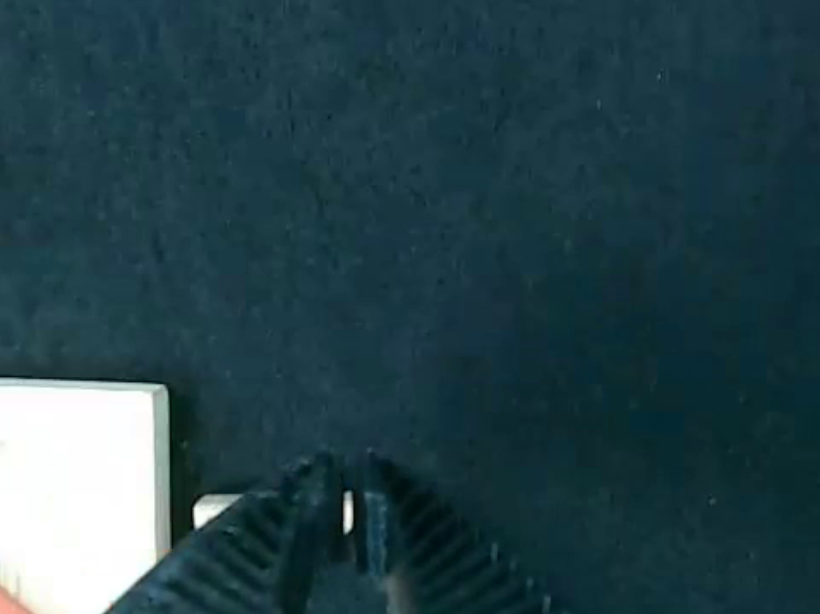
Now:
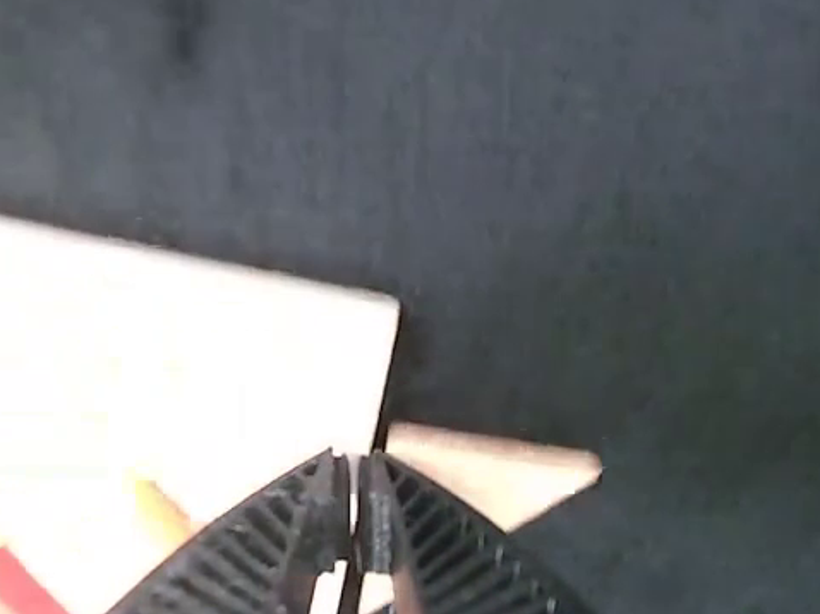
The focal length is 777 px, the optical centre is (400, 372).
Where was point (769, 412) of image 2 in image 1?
[497, 435]
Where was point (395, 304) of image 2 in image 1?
[165, 392]
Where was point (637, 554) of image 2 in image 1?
hidden
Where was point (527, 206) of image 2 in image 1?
[259, 299]
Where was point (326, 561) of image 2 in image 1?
on the gripper
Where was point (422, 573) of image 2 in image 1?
on the gripper
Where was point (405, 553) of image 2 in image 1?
on the gripper
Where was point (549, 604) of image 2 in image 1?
on the gripper
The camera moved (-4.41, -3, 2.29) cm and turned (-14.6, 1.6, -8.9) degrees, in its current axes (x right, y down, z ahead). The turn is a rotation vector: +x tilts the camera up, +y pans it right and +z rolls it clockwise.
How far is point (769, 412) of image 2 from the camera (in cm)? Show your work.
Match in image 1: (497, 435)
Lens distortion: small
With the camera's turn undone = (497, 435) rotated by (14.6, -1.6, 8.9) degrees = (480, 249)
Disparity in x = 480 − 769 = -289 px
Pixels from centre = 480 − 400 = 80 px
Depth = (focal length × move right − pixels from centre × move ahead) ÷ disparity = (777 × (-4.41) − 80 × 2.29) ÷ (-289) = (-3426.57 − 183.2) ÷ (-289) = -3609.77 ÷ (-289) = 12.5 cm
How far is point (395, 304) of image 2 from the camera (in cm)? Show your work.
Match in image 1: (165, 392)
Lens distortion: small
With the camera's turn undone = (165, 392) rotated by (14.6, -1.6, 8.9) degrees = (148, 150)
Disparity in x = 148 − 395 = -247 px
Pixels from centre = 148 − 400 = -252 px
Depth = (focal length × move right − pixels from centre × move ahead) ÷ disparity = (777 × (-4.41) − (-252) × 2.29) ÷ (-247) = (-3426.57 − (-577.08)) ÷ (-247) = -2849.49 ÷ (-247) = 11.5 cm
